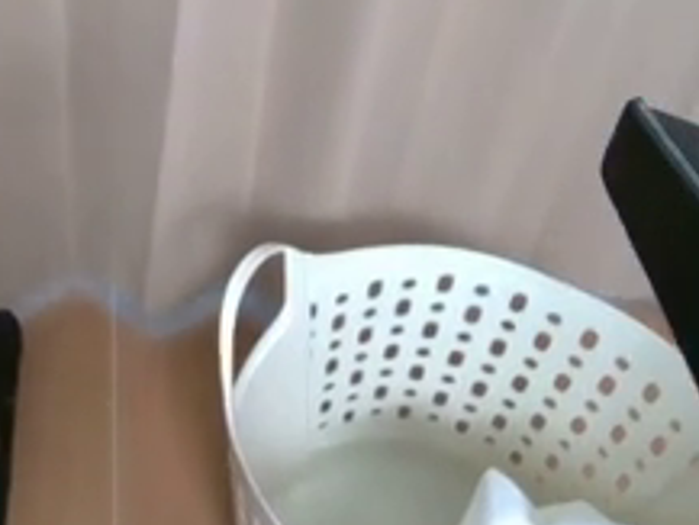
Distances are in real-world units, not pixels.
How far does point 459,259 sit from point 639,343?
17.7cm

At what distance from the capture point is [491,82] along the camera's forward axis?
1.112 meters

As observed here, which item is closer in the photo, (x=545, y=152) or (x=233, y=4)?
(x=233, y=4)

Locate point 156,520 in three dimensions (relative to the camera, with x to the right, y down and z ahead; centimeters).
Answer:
(-21.8, 28.6, 115.6)

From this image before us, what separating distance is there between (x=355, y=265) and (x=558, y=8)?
32.0cm

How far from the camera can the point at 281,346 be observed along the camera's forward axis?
98.2 cm

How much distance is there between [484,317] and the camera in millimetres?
1096

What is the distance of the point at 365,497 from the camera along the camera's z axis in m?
1.190

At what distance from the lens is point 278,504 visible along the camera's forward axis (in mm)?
1157

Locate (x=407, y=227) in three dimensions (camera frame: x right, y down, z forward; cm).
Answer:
(6.2, -4.4, 127.4)

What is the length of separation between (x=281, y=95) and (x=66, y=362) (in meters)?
0.451

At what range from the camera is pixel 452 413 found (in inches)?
47.13

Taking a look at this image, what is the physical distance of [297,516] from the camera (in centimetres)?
115.7

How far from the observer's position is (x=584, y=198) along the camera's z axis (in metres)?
1.289

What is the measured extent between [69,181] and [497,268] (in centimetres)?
49.4

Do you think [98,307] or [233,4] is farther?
[98,307]

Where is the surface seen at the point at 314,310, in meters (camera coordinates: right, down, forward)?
(-0.039, 0.045, 1.016)

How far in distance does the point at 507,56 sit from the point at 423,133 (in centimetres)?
12.5

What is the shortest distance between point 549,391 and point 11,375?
23.83 inches

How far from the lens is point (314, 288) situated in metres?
0.993
